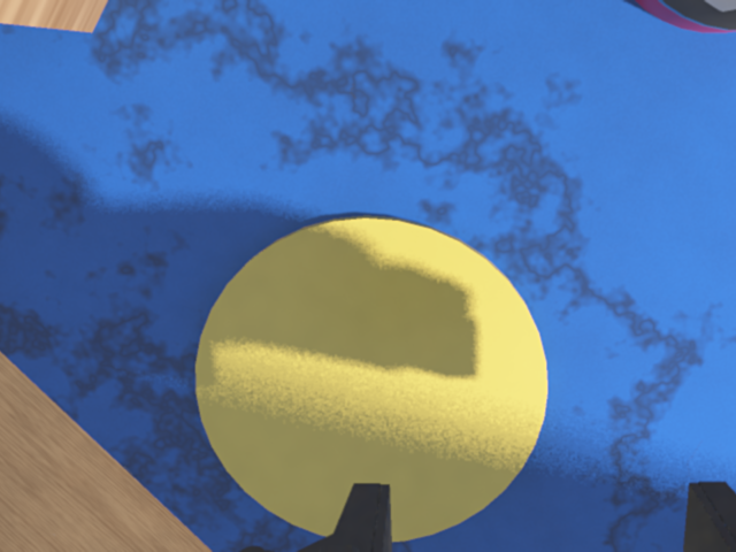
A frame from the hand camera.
In three-dimensional space, how far apart are the coaster at (372, 375) and the point at (260, 345) (metres)? Number only.
0.033

Tell me by how much the point at (138, 469) is farther from the camera than the point at (713, 151). In metres, please. Number only.
0.039

The point at (607, 441) from the point at (229, 324), distance (metres)? Number only.
0.116

What is the distance between the camera and the coaster at (372, 375) (metres)? Number only.
0.209

What's the range from the camera to the point at (271, 350) (metres)? Number only.
0.210

distance the point at (713, 151) and the point at (271, 350)
In metres, please. Number only.
0.132

how far away is the point at (585, 510) from the point at (138, 469)
In metres, please. Number only.
0.138

Estimate how far from the lens the point at (585, 510) is. In metres, please. Number only.
0.221

